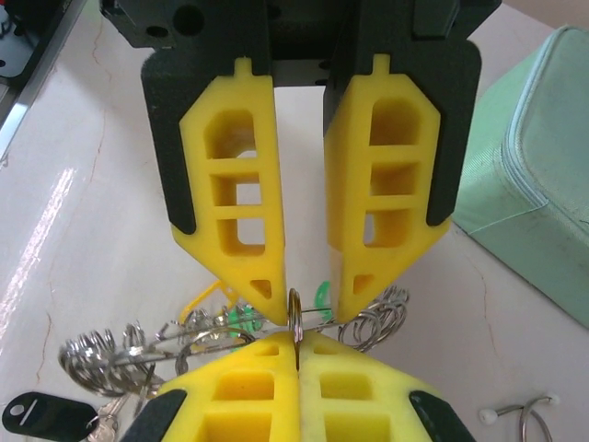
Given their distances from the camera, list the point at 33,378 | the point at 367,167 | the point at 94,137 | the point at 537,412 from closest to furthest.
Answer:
the point at 367,167 → the point at 33,378 → the point at 94,137 → the point at 537,412

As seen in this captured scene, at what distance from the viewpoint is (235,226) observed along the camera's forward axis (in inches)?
3.58

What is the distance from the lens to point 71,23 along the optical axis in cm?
29.0

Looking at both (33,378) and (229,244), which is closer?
(229,244)

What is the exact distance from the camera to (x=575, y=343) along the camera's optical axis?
356mm

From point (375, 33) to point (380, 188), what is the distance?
0.119ft

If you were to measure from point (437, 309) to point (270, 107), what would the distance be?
296mm

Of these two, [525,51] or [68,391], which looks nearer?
[68,391]

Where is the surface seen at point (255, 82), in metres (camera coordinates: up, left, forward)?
(0.028, 0.008, 0.073)

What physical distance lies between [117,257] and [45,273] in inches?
1.73

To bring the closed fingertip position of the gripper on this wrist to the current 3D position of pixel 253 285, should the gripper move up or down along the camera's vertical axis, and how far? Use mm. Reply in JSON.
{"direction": "up", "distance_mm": 18}

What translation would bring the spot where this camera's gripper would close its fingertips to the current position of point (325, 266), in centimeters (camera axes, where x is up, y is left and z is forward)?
(-0.4, -2.5, 20.3)

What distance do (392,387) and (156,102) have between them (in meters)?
0.071

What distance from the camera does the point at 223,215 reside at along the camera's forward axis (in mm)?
82

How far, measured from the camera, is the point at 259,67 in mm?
72

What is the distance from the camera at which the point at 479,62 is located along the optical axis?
72mm

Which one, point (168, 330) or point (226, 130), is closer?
point (226, 130)

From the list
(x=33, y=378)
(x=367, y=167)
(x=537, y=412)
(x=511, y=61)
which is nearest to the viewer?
(x=367, y=167)

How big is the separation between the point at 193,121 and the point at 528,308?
388mm

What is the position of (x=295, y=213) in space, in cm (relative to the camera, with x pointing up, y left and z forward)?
(0.7, -0.3, 30.3)

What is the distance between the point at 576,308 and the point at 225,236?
1.303ft

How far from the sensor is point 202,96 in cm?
7.3

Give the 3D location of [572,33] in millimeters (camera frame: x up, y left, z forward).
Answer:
(183, -273, 350)

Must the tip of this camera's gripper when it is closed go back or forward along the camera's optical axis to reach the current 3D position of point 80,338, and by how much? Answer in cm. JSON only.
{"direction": "forward", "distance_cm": 13.4}

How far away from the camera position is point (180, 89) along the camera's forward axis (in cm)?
7.3

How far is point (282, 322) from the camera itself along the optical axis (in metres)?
0.093

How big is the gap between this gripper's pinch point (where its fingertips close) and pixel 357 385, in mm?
25
